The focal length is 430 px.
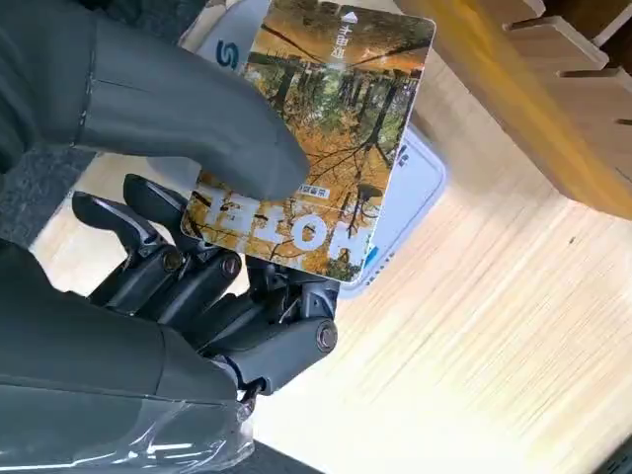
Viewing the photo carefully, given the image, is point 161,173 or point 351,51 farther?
point 161,173

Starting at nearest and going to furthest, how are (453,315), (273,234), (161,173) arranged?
(273,234), (161,173), (453,315)

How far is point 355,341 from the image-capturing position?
0.819 feet

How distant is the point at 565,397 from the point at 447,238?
0.170 metres

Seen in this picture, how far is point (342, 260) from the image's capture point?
0.119 m

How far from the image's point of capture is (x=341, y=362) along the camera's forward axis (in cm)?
25.2

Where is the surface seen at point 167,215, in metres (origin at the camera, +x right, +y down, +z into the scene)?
(-0.048, -0.007, 0.137)

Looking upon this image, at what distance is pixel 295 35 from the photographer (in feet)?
0.422

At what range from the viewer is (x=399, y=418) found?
27.5 centimetres

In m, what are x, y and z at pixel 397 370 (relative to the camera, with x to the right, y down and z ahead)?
(0.050, 0.082, 0.264)

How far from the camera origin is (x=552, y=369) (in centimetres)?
29.9

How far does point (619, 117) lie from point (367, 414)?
205 millimetres

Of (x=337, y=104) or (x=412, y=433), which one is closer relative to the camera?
(x=337, y=104)

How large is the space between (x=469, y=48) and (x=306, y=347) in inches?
5.91

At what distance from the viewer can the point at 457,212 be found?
0.242 m

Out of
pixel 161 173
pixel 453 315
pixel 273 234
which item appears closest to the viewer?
pixel 273 234

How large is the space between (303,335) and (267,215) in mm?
36

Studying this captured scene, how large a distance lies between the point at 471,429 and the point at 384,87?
26.1 cm

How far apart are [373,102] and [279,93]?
1.09 inches

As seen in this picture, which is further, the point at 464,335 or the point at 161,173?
the point at 464,335

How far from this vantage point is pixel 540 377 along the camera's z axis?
298 millimetres

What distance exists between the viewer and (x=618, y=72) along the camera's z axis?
13.9cm

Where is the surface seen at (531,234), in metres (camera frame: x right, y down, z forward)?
(0.128, -0.001, 0.259)
